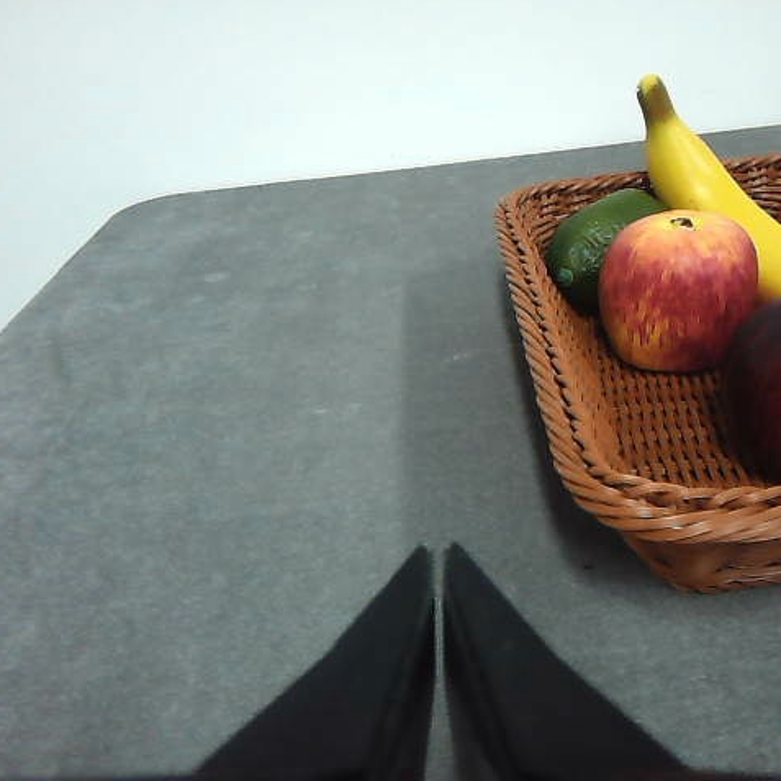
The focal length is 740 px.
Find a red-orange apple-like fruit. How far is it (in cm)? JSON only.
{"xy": [680, 272], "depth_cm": 31.4}
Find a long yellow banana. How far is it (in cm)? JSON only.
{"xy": [691, 179], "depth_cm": 39.2}
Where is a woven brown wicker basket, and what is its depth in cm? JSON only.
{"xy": [636, 437], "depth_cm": 31.5}
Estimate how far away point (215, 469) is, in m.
0.34
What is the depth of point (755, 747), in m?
0.21
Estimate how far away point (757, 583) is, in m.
0.25
